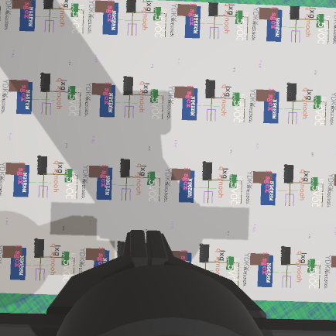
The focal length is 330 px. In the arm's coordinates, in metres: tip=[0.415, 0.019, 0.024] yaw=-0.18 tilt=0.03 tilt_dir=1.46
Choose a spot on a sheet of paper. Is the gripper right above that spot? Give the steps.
Sheet of paper: at (152, 142)
Going straight down, the gripper lands at: (140, 215)
Offset right in the picture ≈ 0.007 m
Offset up in the picture ≈ 0.052 m
Picture right, in the arm's axes = (cos(yaw), sin(yaw)) = (cos(-0.18), sin(-0.18)) = (0.984, -0.179)
Picture up, in the arm's axes = (-sin(yaw), cos(yaw)) = (0.179, 0.984)
Move = offset right × picture right + offset up × picture up = 0.007 × (0.984, -0.179) + 0.052 × (0.179, 0.984) = (0.016, 0.050) m
Target = tip + move = (0.415, 0.019) + (0.016, 0.050) = (0.431, 0.069) m
Distance to move = √(0.016² + 0.050²) = 0.052 m
Lined up (within 0.02 m)? 0.052 ≥ 0.02, so no
